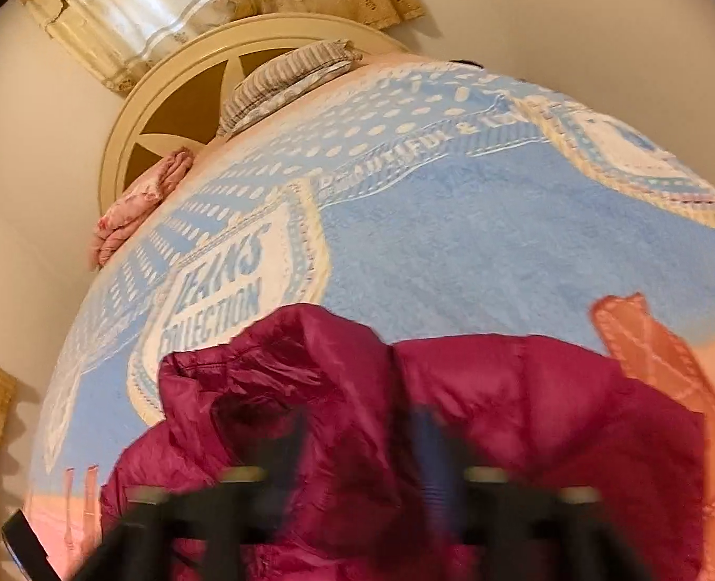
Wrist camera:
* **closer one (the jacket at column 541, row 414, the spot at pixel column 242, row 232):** the jacket at column 541, row 414
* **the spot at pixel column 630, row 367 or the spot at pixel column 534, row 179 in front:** the spot at pixel column 630, row 367
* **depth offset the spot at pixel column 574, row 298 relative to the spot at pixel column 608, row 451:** 7.5 centimeters
